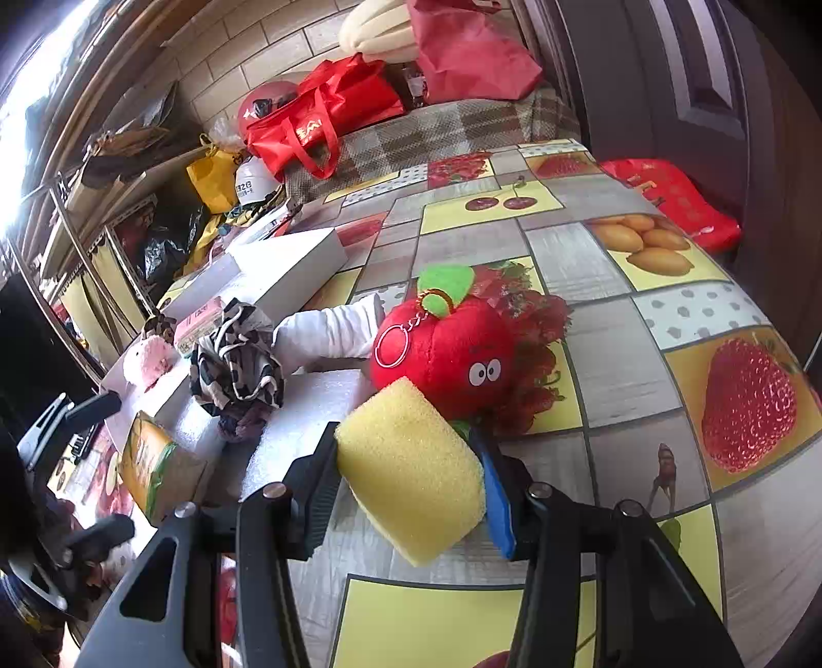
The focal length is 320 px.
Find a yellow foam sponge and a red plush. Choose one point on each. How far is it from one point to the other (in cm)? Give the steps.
Yellow foam sponge: pixel (412, 474), depth ≈ 9.6 cm
Red plush: pixel (458, 360), depth ≈ 12.5 cm
Difference across the image ≈ 4.0 cm
Depth difference = 12.5 - 9.6 = 2.9 cm
Distance = sqrt(difference across the image^2 + depth difference^2) = sqrt(4.0^2 + 2.9^2) = 4.9 cm
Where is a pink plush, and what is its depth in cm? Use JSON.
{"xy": [149, 358], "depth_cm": 27.2}
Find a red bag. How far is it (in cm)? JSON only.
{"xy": [343, 96], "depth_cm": 53.0}
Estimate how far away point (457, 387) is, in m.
0.13
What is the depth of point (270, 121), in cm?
60.4
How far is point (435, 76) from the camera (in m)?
0.49
